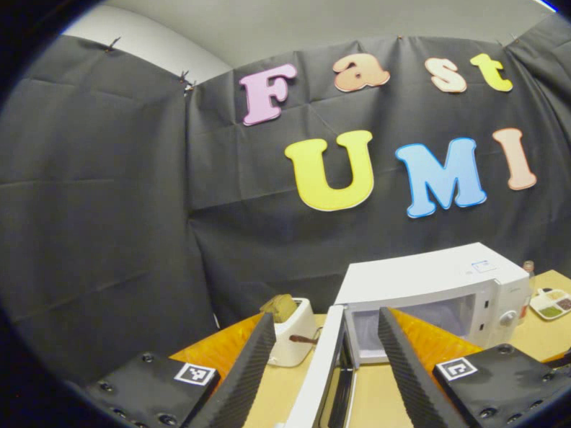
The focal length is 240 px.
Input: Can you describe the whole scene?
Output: A gripper with black and orange fingers reaches toward a pale wooden tabletop that holds a white microwave and some smaller items. Behind it hangs a black cloth backdrop decorated with large colourful letters. The view is wide and curved, with dark corners.
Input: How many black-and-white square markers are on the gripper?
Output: There are two black-and-white square markers on the gripper.
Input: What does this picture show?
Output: It shows a gripper's view of a white microwave on a pale wooden tabletop, in front of a black cloth with colourful letters on it.
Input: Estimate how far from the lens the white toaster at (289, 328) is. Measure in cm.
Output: Maybe 54.6 cm.
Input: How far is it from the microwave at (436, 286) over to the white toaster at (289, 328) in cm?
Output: 38.9 cm
